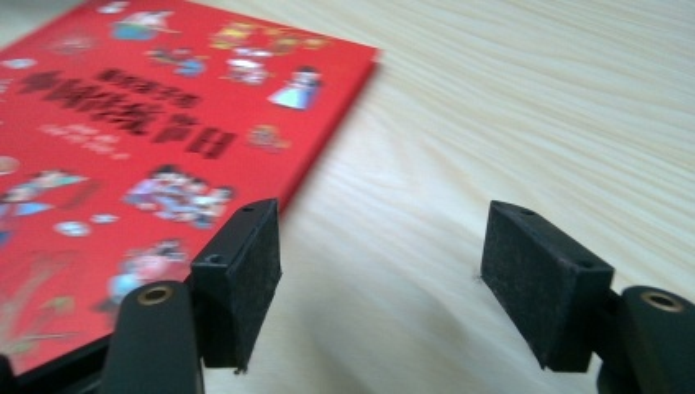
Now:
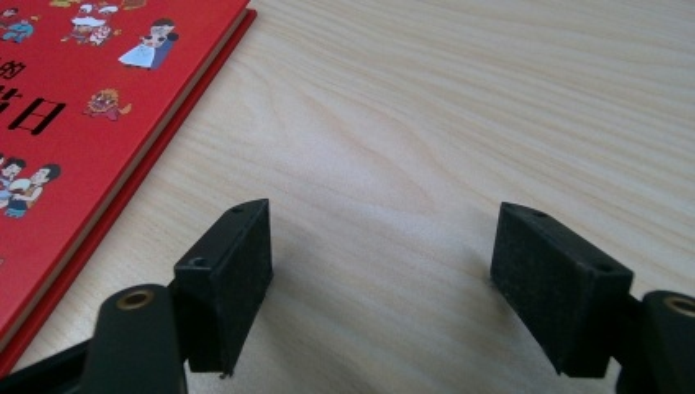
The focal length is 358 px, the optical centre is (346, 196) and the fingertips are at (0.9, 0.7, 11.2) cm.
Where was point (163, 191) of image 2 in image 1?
[308, 218]
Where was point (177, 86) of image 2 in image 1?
[324, 127]
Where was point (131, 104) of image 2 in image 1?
[286, 139]
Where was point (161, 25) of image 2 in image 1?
[306, 71]
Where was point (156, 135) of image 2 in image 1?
[304, 168]
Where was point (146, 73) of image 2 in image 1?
[298, 113]
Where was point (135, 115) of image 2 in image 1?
[289, 149]
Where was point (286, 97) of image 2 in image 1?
[411, 146]
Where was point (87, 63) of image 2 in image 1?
[248, 100]
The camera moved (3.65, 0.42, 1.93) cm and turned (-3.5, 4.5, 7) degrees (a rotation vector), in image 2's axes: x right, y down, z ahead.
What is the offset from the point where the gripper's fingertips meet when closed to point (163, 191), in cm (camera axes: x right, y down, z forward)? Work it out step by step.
Same point in image 1: (308, 218)
Lens distortion: small
With the camera's turn undone = (308, 218) rotated by (3.5, -4.5, -7) degrees = (281, 203)
Shift in x = 281 − 163 = 118 px
Pixels from centre = 281 − 346 = -65 px
Depth = (focal length × move right − pixels from centre × move ahead) ÷ shift = (358 × 3.65 − (-65) × 1.93) ÷ 118 = (1306.7 − (-125.45)) ÷ 118 = 1432.15 ÷ 118 = 12.1 cm
Right of the camera = (x − centre x) × depth ÷ focal length = (163 − 346) × 12.1 ÷ 358 = -6.2 cm
Down from the camera = (y − centre y) × depth ÷ focal length = (191 − 196) × 12.1 ÷ 358 = -0.2 cm
From the fingertips = (right, down, depth) − fingertips = (-6.2, -0.2, 12.1) − (0.9, 0.7, 11.2) = (-7.1, -0.9, 0.9) cm
Between the fingers? no
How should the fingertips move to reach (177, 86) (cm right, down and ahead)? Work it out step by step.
Same point in image 1: (324, 127)
Lens distortion: small
With the camera's turn undone = (324, 127) rotated by (3.5, -4.5, -7) degrees = (285, 108)
Shift in x = 285 − 177 = 108 px
Pixels from centre = 285 − 346 = -61 px
Depth = (focal length × move right − pixels from centre × move ahead) ÷ shift = (358 × 3.65 − (-61) × 1.93) ÷ 108 = (1306.7 − (-117.73)) ÷ 108 = 1424.43 ÷ 108 = 13.2 cm
Right of the camera = (x − centre x) × depth ÷ focal length = (177 − 346) × 13.2 ÷ 358 = -6.2 cm
Down from the camera = (y − centre y) × depth ÷ focal length = (86 − 196) × 13.2 ÷ 358 = -4.1 cm
From the fingertips = (right, down, depth) − fingertips = (-6.2, -4.1, 13.2) − (0.9, 0.7, 11.2) = (-7.1, -4.8, 2.0) cm
Between the fingers? no
